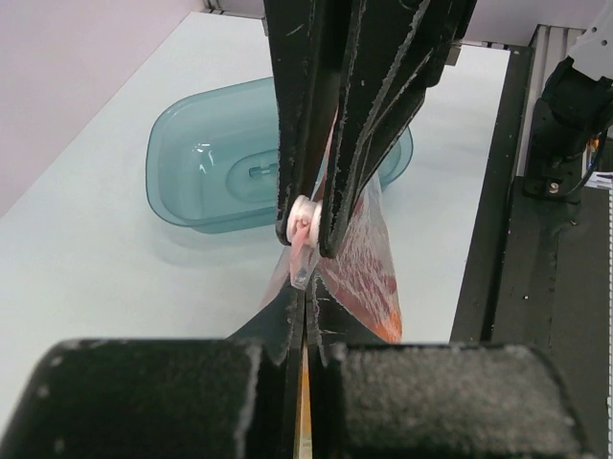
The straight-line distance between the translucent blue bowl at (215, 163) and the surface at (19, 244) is 32.4 cm.
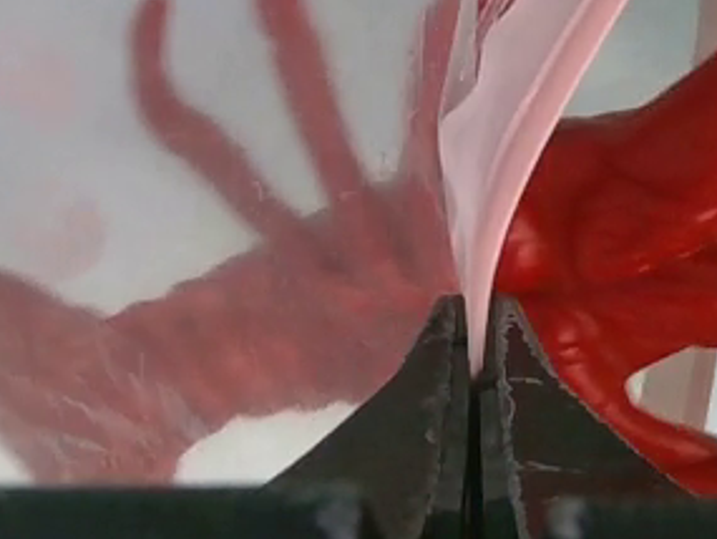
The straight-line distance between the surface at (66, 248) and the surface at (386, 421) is 25.1 cm.
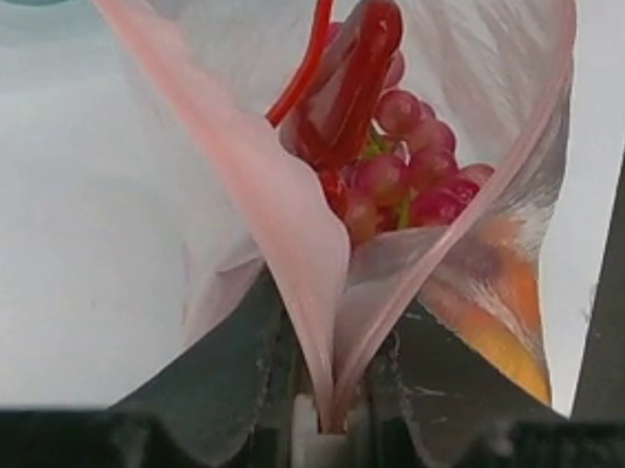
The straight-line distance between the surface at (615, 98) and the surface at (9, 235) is 33.7 cm.
